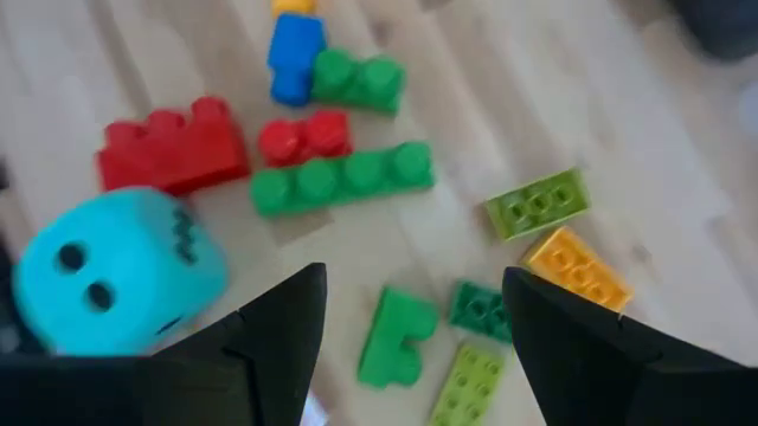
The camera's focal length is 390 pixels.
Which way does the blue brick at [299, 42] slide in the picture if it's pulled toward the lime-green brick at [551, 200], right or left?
right
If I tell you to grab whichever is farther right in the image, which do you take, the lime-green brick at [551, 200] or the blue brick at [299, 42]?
the lime-green brick
